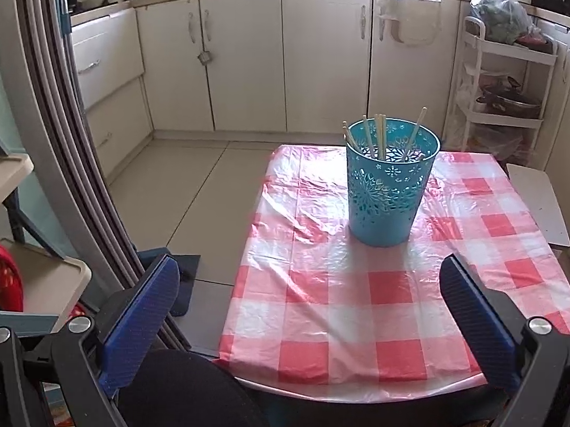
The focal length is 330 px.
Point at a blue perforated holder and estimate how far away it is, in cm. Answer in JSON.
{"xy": [386, 187], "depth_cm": 40.4}
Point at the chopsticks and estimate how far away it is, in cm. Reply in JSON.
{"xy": [381, 137], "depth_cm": 48.0}
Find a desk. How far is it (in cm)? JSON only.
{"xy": [362, 329], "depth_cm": 35.2}
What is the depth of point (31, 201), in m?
0.35
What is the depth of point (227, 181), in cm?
135.6
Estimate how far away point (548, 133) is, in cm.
104.6
